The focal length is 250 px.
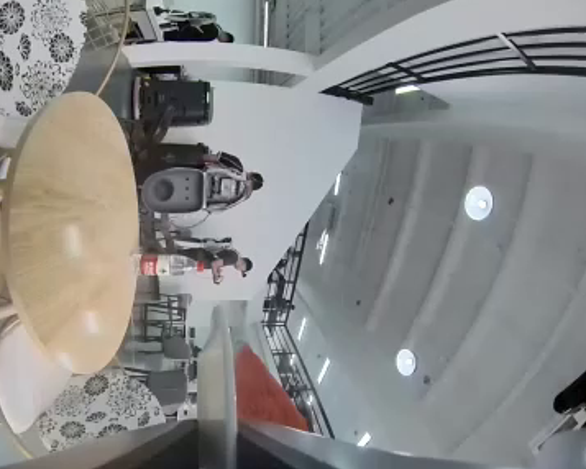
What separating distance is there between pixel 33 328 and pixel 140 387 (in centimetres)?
60.9

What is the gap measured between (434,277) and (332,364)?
3.083m

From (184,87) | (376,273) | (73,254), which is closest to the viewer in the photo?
(73,254)

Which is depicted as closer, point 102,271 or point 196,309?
point 102,271

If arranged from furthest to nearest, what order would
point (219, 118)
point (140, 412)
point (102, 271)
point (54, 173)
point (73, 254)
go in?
point (219, 118) > point (140, 412) > point (102, 271) > point (73, 254) > point (54, 173)

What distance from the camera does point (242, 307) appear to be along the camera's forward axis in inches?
227.32

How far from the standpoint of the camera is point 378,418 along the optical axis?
4504mm

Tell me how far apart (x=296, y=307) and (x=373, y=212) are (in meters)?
3.219

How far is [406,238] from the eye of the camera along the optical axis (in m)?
5.663

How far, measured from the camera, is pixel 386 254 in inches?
237.17

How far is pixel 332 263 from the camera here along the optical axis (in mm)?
7117

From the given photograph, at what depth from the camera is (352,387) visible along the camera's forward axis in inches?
205.60

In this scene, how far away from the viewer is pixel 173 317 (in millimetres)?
3286

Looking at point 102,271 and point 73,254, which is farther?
point 102,271

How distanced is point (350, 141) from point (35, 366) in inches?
189.28

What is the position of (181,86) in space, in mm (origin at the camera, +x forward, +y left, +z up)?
(2716, 1199, 1870)

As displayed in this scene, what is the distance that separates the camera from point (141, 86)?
254.9cm

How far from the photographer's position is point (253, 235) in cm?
421.7

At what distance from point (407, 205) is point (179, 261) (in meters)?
5.864

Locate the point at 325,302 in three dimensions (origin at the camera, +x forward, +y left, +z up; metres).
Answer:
(6.826, -0.951, -1.826)

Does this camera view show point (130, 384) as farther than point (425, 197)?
No

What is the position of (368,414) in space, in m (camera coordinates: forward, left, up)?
(4.692, -1.922, -3.766)

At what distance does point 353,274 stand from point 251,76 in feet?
16.419
